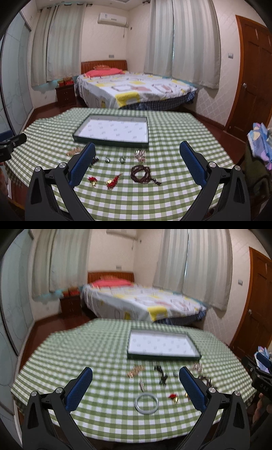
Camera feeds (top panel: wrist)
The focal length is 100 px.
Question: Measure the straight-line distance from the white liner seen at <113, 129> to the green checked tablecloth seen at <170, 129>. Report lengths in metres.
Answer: They're about 0.29 m apart.

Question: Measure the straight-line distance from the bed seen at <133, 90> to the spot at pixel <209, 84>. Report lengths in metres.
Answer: They're about 1.25 m apart.

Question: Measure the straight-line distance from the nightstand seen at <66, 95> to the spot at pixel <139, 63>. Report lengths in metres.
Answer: They're about 1.97 m apart.

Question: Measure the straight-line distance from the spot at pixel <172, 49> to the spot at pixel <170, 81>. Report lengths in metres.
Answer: They're about 0.73 m apart.

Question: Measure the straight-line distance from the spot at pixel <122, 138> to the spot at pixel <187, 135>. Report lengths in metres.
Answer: They're about 0.31 m apart.

